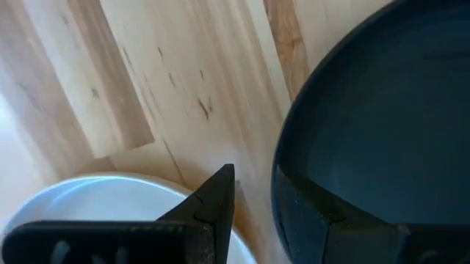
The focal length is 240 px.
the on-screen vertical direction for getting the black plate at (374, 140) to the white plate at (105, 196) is down
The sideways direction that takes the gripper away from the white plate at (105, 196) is right.
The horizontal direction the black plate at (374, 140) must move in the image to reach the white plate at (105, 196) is left.
